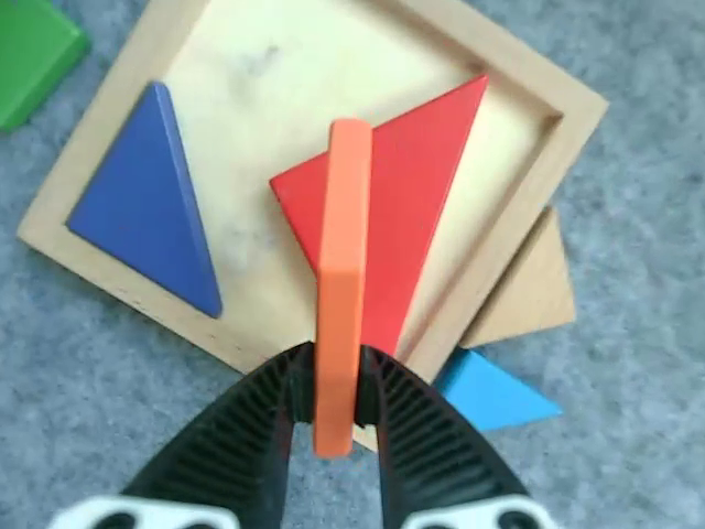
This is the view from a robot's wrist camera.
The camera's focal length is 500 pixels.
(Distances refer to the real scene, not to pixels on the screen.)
Prompt: How far apart, point to point, are the point at 125,132 and the point at 564,146?
Response: 120 mm

Prompt: distance camera the point at 522,428
Response: 154 mm

Prompt: From the camera, how far is the point at 564,146?
Response: 139 mm

Prompt: The point at 295,179 is how far from the camera?
Response: 136 mm

